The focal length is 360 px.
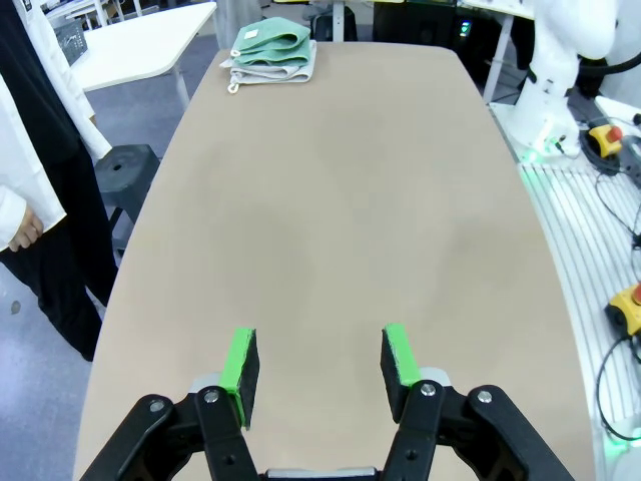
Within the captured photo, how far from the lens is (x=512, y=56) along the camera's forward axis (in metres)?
2.48

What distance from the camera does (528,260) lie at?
43.9cm

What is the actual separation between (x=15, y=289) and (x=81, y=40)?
4.356 feet

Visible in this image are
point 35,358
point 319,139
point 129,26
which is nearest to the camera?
point 319,139

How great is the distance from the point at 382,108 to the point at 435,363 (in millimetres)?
462

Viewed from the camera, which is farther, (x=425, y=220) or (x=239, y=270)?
(x=425, y=220)

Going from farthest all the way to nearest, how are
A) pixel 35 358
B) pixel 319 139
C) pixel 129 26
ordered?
pixel 35 358
pixel 129 26
pixel 319 139

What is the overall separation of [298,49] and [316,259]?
0.50 meters

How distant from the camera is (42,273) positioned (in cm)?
66.2

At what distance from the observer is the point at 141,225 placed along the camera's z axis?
489mm

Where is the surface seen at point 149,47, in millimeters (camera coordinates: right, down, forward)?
(-513, -601, 896)

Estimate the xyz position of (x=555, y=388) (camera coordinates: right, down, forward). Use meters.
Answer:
(0.273, 0.164, 0.337)

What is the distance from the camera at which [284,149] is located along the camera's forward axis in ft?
1.86

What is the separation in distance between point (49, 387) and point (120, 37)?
1.43 metres

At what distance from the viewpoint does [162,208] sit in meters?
0.51

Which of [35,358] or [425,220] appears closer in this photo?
[425,220]

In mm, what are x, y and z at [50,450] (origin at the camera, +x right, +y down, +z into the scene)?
(-1099, 829, 1010)

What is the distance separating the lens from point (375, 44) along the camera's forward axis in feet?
2.61

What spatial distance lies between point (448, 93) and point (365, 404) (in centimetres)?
61.2

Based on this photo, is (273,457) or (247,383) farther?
(273,457)

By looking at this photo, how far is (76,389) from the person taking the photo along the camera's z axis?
3.847 ft

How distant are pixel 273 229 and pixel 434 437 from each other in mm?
411

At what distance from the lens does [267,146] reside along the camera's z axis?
1.882 ft
